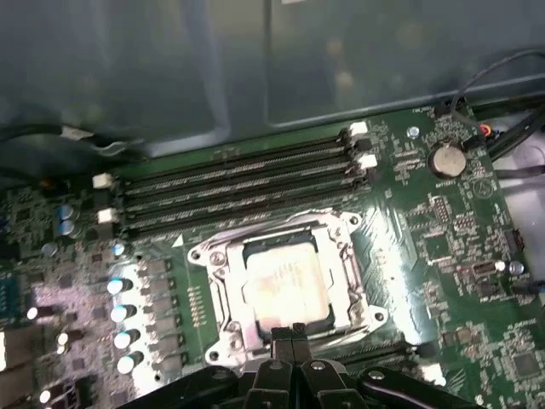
- distance camera point [117, 74]
- approx. 5.1in
- Looking at this photo, is point [461, 190] or point [381, 82] farther from where the picture was taken?
- point [461, 190]
- Can you tell if the cpu cover at pixel [224, 273] is more than 4.6in away from the camera?
- yes
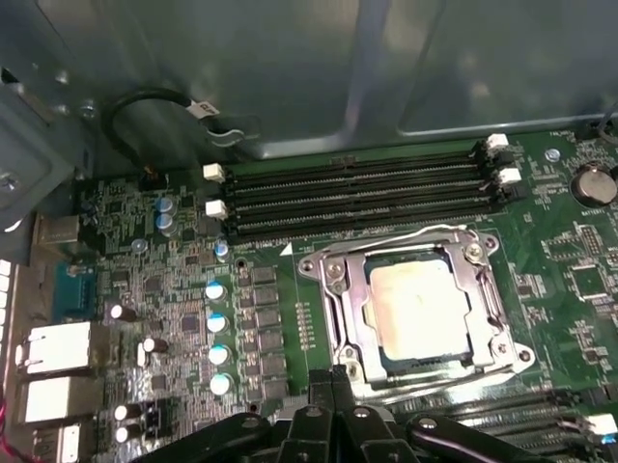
- distance camera the thin silver lever at pixel [419, 231]
- approx. 7.6in
- Can you tell if point [432, 273] is more than 11in away from the camera?
- no
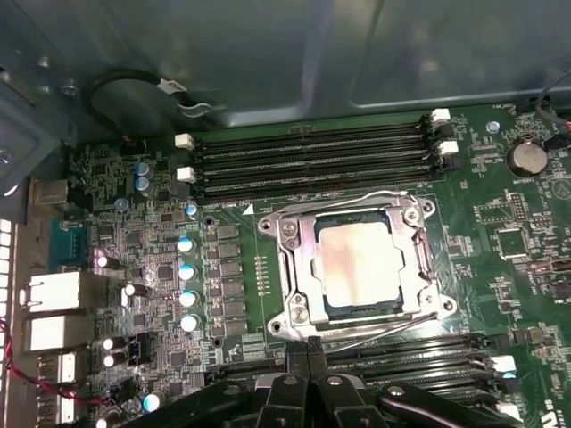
- distance camera the cpu at pixel [362, 262]
- approx. 7.5in
- Can you tell if point [532, 65] is more than 10in away from the camera?
- no
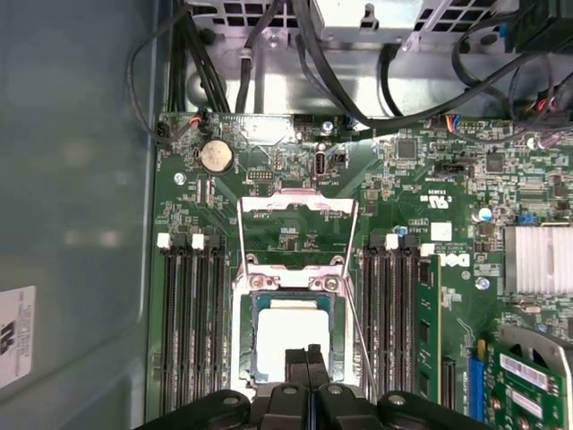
- distance camera the cpu cover at pixel [296, 202]
- approx. 8.8in
- Can you tell if point [517, 396] is more than 4.6in away from the camera?
- yes
